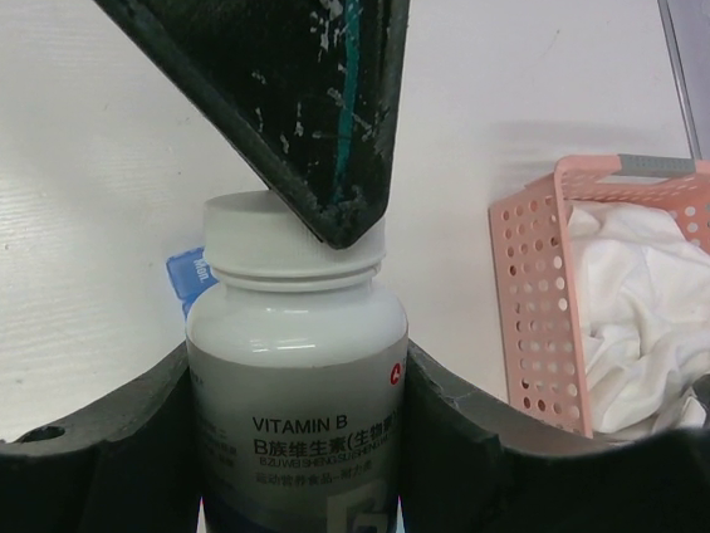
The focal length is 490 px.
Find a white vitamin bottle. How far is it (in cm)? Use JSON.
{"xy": [298, 342], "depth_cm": 9.2}
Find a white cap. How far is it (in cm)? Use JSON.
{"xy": [255, 238], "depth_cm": 9.1}
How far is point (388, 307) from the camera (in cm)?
10.3
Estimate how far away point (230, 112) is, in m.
0.072
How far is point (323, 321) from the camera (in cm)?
9.4
